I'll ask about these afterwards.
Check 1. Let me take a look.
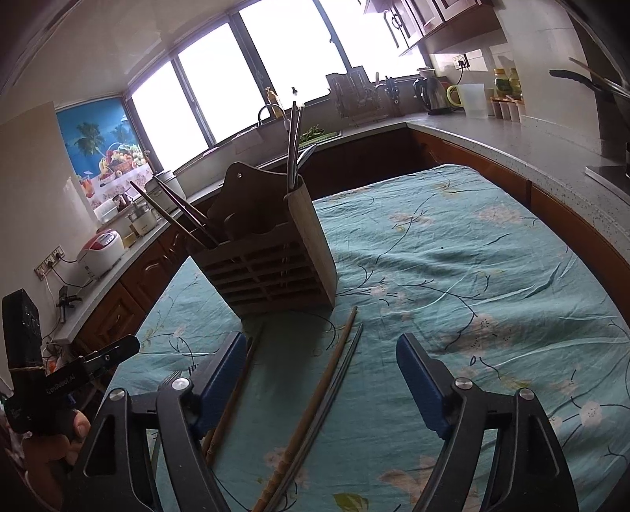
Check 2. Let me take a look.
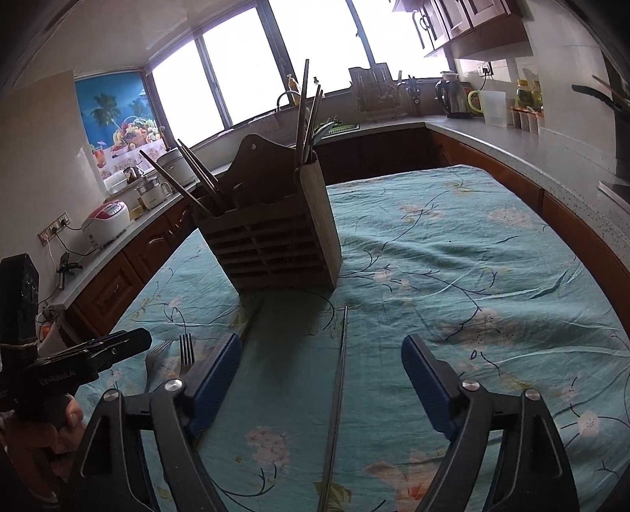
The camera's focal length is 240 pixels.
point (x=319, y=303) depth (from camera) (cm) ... 24
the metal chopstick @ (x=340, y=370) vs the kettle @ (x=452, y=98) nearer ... metal chopstick
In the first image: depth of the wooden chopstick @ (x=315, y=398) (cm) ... 18
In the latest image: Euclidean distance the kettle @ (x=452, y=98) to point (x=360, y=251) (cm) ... 116
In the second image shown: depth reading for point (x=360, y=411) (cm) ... 14
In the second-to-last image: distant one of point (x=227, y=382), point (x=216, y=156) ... point (x=216, y=156)
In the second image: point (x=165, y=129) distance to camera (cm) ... 156
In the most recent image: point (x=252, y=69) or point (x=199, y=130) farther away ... point (x=199, y=130)
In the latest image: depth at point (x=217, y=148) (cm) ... 159
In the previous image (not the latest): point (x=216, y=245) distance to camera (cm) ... 26
